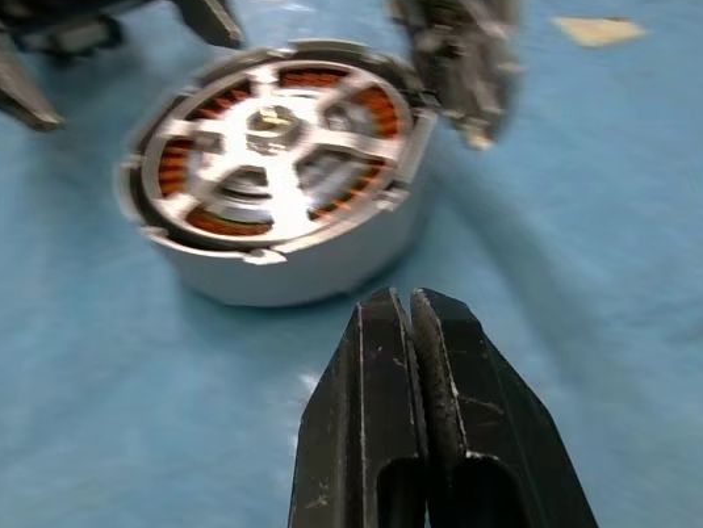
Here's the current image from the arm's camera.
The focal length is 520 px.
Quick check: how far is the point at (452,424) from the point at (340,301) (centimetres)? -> About 9.4 cm.
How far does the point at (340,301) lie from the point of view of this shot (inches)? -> About 6.1 in.
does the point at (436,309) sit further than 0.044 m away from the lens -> Yes.
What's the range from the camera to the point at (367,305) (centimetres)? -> About 8.7 cm.
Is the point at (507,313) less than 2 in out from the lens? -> No.
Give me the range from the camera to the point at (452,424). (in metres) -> About 0.063 m.
